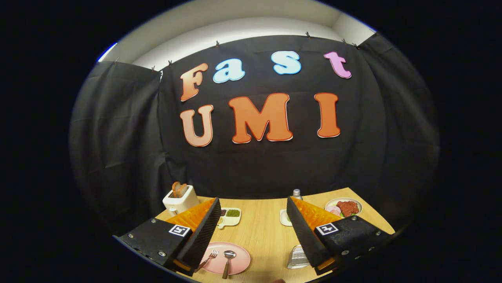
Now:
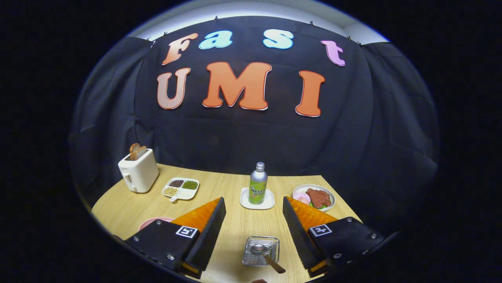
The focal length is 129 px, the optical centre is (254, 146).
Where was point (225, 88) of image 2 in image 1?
[251, 124]
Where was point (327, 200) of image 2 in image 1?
[355, 208]
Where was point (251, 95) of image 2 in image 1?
[276, 127]
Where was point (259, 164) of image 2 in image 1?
[295, 191]
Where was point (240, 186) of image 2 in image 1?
[277, 208]
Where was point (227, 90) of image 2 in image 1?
[253, 125]
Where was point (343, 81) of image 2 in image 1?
[353, 94]
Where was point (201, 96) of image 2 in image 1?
[229, 132]
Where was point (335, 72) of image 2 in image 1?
[344, 86]
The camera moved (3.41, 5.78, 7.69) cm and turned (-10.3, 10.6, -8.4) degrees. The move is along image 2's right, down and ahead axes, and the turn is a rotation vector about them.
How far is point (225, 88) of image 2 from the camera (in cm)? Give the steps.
Same point in image 1: (251, 124)
Lens distortion: too large to triangulate
Depth: about 59.9 cm
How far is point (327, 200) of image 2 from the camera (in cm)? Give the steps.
Same point in image 1: (355, 208)
Lens distortion: too large to triangulate
Depth: about 43.0 cm
